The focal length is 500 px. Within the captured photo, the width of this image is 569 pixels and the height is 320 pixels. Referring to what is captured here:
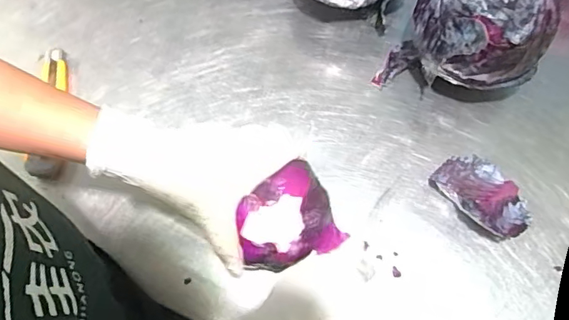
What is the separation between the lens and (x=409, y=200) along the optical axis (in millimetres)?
525

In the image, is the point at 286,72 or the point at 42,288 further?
the point at 286,72

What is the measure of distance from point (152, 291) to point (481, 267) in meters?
0.328

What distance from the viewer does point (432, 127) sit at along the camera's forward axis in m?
0.557

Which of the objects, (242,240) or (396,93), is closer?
(242,240)

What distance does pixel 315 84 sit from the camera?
1.909ft

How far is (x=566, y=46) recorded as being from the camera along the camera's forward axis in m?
0.603

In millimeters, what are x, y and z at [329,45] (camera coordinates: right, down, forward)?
(55, -138, 600)

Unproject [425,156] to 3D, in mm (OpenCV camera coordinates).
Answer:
(153, -4, 542)

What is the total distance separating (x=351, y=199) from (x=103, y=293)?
10.33 inches

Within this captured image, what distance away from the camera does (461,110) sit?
1.851 ft

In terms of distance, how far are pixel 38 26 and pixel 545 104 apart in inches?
23.87

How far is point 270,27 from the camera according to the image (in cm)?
61.2

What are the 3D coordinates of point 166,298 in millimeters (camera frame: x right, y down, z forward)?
(-117, 137, 492)

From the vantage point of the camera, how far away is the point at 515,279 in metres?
0.492

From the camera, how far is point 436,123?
0.559 m

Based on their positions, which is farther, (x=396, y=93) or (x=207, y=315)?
(x=396, y=93)

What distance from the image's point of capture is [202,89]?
22.89 inches

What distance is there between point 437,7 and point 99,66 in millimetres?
387

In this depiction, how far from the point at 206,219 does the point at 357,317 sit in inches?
7.41

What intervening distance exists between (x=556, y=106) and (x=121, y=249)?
502 millimetres

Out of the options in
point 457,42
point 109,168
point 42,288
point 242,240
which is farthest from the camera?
point 457,42

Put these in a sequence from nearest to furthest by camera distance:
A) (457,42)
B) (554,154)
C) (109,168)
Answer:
(109,168), (457,42), (554,154)
